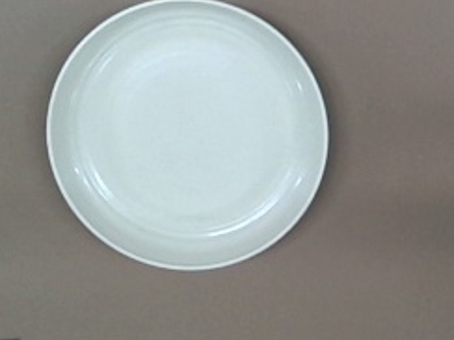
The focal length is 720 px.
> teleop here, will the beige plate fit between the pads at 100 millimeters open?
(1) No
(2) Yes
1
